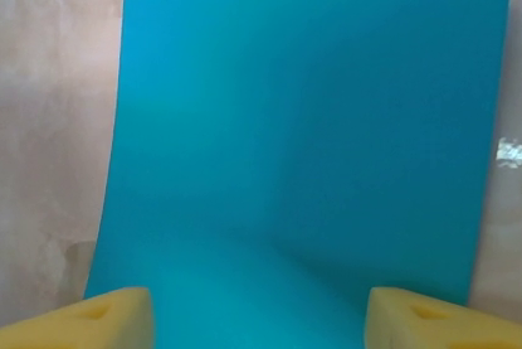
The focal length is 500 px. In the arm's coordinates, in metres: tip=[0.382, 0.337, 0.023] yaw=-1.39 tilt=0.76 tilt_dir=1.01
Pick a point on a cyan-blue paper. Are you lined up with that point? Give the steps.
Cyan-blue paper: pixel (302, 149)
Going straight down, the gripper lands at: (297, 293)
Error right in the image ≈ 0.002 m
Error up in the image ≈ 0.030 m
Image right, in the arm's axes = (cos(yaw), sin(yaw)) = (cos(-1.39), sin(-1.39)) = (0.180, -0.984)
Image up, in the arm's axes = (-sin(yaw), cos(yaw)) = (0.984, 0.180)
Move = error right × image right + error up × image up = 0.002 × (0.180, -0.984) + 0.030 × (0.984, 0.180) = (0.030, 0.003) m
Goal = tip + move = (0.382, 0.337) + (0.030, 0.003) = (0.412, 0.340) m
Length of the move = √(0.030² + 0.003²) = 0.030 m
Lined up (within 0.02 m)? 0.030 ≥ 0.02, so no
